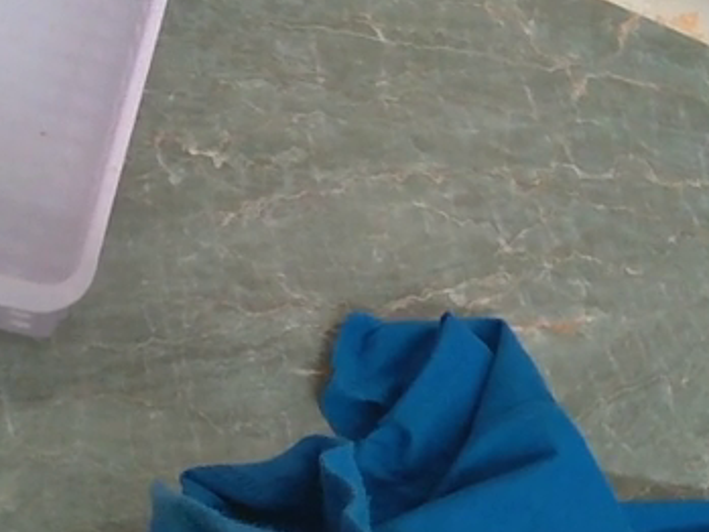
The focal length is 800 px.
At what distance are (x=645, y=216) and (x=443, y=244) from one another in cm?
14.7

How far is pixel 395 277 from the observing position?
16.52 inches

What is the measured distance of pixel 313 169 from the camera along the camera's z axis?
16.70 inches

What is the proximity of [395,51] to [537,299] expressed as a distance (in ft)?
0.54

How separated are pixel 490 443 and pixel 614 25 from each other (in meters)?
0.34

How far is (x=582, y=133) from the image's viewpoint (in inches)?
20.18

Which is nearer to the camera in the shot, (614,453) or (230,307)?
(230,307)

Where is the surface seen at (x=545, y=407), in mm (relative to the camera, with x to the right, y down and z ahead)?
(84, 63, 359)

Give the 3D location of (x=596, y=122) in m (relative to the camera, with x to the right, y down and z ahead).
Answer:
(0.150, -0.089, 0.521)

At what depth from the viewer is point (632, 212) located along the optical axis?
1.653 feet

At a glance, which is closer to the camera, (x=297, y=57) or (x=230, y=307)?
(x=230, y=307)

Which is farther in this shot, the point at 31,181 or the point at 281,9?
the point at 281,9

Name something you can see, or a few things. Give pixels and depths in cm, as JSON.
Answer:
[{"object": "t-shirt", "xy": [456, 472], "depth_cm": 34.7}]

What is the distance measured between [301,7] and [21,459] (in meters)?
0.29

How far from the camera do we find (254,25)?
44.4cm

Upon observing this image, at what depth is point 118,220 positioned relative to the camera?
37.0cm

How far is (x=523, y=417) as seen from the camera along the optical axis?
0.35 metres

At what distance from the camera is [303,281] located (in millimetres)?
397
